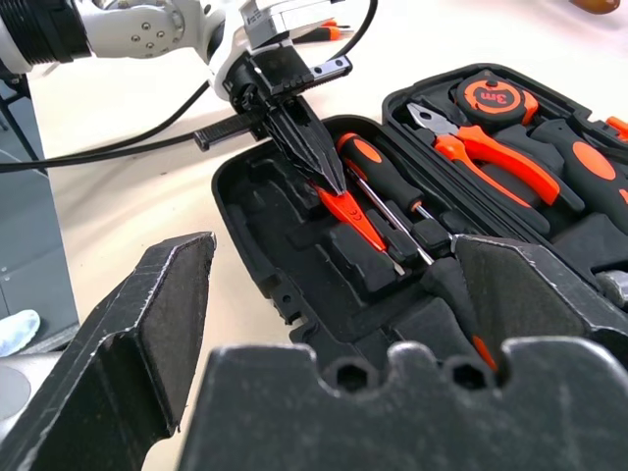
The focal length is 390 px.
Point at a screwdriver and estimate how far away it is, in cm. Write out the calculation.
Location: (340, 205)
Opposite edges: (334, 195), (403, 274)
Apparent span = sqrt((403 - 334)^2 + (274 - 195)^2) = 105 px
Actual span: about 7.1 cm
Depth = focal length * actual span / apparent span = 390 * 7.1 / 105 = 26.4 cm
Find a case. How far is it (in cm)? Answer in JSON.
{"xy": [332, 287], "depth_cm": 23.8}
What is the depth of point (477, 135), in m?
0.29
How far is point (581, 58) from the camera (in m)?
0.39
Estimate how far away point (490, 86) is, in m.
0.33
